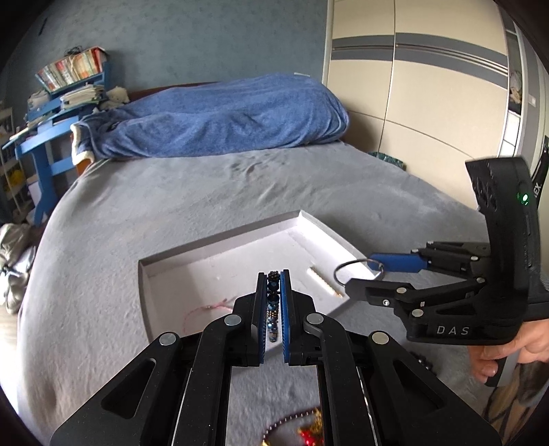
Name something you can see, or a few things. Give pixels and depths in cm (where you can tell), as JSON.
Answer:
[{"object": "wardrobe", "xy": [429, 86], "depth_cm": 84.6}, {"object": "pink string bracelet", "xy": [202, 309]}, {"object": "blue blanket", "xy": [213, 117], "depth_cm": 82.2}, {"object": "thin gold bar", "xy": [324, 281], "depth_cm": 28.5}, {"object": "thin metal wire bangle", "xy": [355, 273]}, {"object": "dark blue beaded bracelet", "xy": [273, 302]}]

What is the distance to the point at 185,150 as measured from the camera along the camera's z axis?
801 millimetres

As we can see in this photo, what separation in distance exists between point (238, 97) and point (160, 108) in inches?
16.64

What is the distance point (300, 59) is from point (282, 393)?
2166 mm

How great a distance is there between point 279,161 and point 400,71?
4.086 ft

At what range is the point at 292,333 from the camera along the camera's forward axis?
0.072 meters

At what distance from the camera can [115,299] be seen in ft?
0.741

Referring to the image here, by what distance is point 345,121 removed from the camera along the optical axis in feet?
3.175

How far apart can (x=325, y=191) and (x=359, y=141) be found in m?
1.326

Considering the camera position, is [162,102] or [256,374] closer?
[256,374]

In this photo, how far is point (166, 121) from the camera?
30.36 inches

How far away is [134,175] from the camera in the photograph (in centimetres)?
59.2

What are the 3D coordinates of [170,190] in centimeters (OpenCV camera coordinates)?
(-27.3, -9.5, 50.3)

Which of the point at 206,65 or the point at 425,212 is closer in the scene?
the point at 425,212

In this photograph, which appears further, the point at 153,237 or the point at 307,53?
the point at 307,53

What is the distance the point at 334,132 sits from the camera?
96.2 cm

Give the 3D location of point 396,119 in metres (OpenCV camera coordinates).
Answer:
(0.868, -0.770, 1.188)

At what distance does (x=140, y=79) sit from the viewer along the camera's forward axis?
1.033 metres
